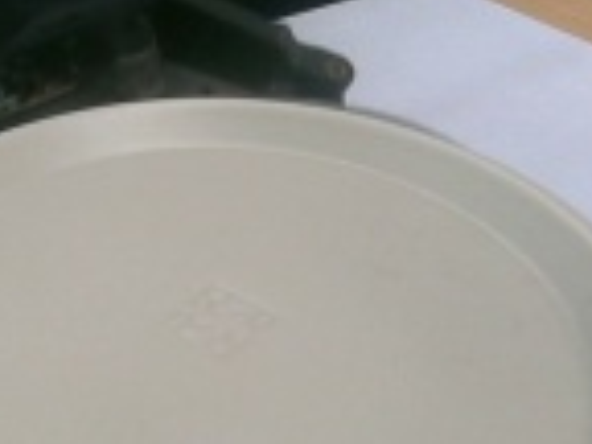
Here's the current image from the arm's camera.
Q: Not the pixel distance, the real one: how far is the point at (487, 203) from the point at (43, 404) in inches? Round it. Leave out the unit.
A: 2
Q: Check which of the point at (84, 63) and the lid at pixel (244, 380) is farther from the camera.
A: point at (84, 63)
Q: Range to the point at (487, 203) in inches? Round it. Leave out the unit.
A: 4
